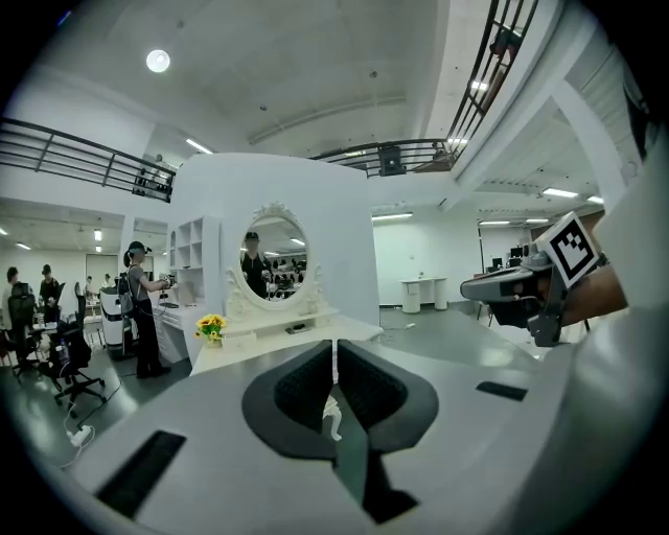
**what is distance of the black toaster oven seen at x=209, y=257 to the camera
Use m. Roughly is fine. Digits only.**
black toaster oven not visible

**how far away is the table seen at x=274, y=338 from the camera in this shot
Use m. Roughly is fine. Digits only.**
0.8

